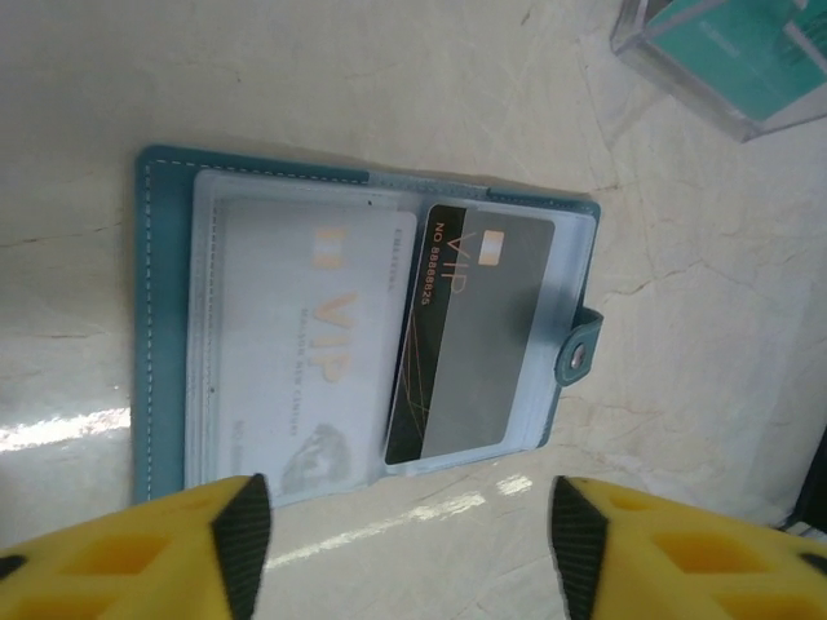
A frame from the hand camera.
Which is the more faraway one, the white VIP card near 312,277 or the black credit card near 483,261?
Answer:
black credit card
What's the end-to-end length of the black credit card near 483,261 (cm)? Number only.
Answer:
8.5
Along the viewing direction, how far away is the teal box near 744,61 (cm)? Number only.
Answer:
18.2
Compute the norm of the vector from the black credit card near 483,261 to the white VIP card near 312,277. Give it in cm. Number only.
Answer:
5.7
